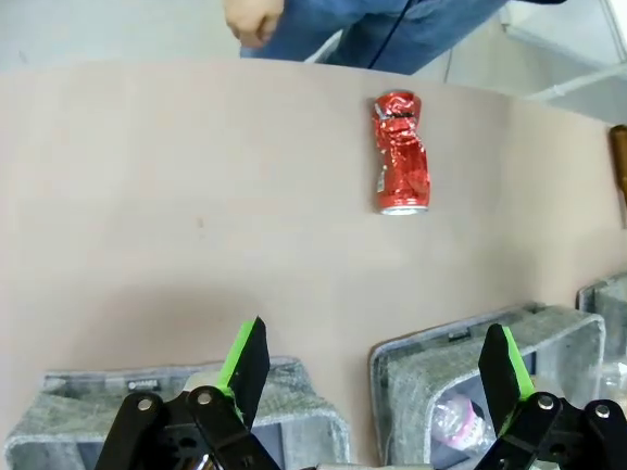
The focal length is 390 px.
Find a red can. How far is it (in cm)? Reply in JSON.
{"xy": [404, 177], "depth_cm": 38.6}
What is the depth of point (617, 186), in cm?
61.4
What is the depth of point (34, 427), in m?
0.202
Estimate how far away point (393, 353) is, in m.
0.414
